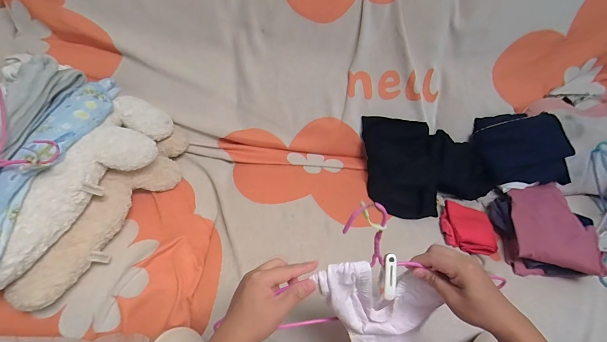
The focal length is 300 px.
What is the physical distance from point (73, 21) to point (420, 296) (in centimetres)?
109.5

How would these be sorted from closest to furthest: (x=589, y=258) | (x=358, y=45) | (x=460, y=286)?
(x=460, y=286), (x=589, y=258), (x=358, y=45)

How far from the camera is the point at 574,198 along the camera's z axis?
34.96 inches

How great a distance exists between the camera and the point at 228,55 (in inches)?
35.80

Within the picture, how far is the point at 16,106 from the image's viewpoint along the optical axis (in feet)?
2.069

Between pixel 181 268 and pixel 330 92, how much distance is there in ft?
2.058

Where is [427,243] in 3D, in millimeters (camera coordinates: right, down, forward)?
(308, 181, 752)

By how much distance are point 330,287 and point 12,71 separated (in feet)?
3.077

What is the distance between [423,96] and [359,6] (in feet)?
1.123

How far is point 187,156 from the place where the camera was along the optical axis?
91.2 centimetres

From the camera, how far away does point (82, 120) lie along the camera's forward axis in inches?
26.48

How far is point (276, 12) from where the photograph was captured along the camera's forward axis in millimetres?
889

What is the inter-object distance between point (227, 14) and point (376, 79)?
485mm

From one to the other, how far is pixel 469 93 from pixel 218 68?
79.3 cm

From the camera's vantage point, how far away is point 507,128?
0.900 m

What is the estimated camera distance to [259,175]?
913mm

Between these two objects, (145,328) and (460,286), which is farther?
(145,328)

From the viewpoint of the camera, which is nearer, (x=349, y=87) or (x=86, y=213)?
(x=86, y=213)

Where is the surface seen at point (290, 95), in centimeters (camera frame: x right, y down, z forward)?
(-3.9, -23.0, 92.1)

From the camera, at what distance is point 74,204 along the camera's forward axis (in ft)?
1.957

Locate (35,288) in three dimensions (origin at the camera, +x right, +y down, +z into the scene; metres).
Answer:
(-0.494, 0.216, 0.556)

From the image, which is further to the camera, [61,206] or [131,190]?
[131,190]

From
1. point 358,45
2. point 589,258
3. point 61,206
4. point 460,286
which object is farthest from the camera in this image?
point 358,45
